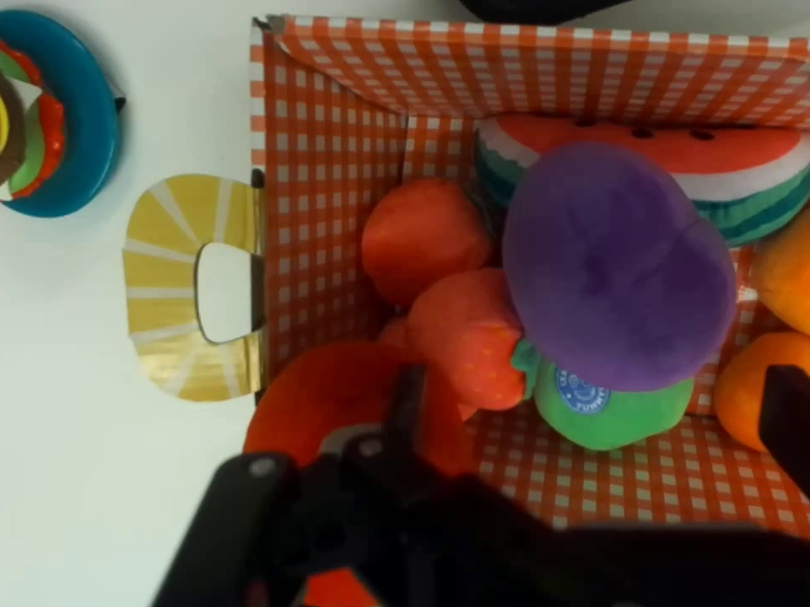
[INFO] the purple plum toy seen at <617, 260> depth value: 16.9 centimeters.
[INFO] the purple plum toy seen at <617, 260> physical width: 7.8 centimeters.
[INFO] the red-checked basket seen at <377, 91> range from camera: 23.1 centimeters.
